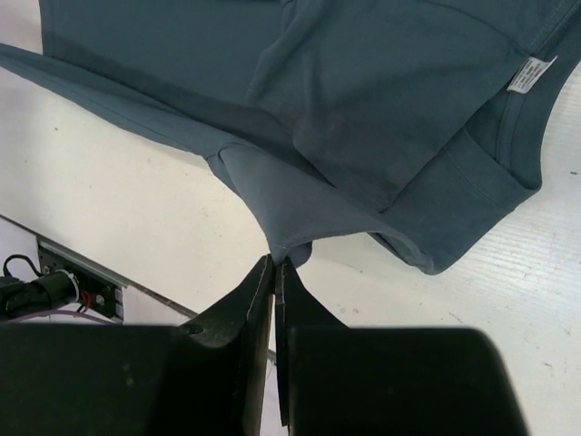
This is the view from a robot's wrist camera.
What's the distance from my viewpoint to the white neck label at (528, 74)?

27cm

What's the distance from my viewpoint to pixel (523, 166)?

28cm

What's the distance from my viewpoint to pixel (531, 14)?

26cm

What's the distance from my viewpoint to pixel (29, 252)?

69cm

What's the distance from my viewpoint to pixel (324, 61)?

33cm

